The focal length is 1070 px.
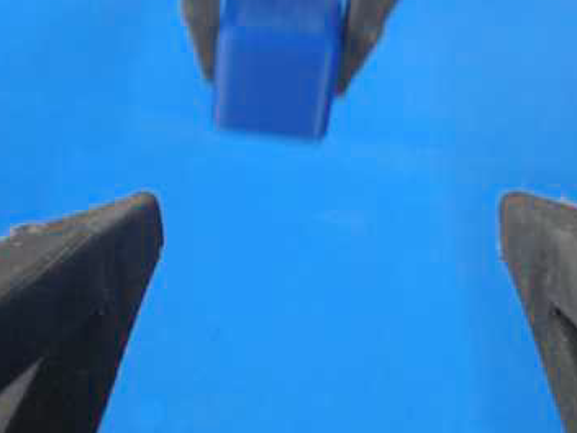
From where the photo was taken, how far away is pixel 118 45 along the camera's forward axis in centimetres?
64.0

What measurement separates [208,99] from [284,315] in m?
0.165

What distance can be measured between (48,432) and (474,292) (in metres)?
0.422

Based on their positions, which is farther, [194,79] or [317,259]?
[194,79]

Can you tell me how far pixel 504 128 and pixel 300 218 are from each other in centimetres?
15.2

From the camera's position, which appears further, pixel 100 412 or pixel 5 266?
pixel 100 412

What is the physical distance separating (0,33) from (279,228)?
0.219 m

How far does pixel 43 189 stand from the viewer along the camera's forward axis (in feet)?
1.781

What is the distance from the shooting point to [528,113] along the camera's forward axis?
0.640m

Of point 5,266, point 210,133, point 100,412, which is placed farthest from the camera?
point 210,133

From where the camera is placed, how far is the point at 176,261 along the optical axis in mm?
519

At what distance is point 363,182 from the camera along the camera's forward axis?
0.580m

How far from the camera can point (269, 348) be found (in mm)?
489

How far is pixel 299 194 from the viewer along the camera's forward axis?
566 millimetres

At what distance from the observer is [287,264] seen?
528 mm

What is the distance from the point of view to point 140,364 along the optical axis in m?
0.473

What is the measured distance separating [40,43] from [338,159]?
0.627 ft

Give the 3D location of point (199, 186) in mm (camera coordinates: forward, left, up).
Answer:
(560, 47, 16)

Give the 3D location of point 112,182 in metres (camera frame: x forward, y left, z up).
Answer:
(0.554, 0.090, 0.017)

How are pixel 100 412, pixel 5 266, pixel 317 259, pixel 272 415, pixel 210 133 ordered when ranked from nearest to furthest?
pixel 5 266
pixel 100 412
pixel 272 415
pixel 317 259
pixel 210 133

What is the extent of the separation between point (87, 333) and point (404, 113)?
0.507 m

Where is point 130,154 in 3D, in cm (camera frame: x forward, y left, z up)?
(57.2, 8.4, 3.3)

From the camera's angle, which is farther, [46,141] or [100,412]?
[46,141]
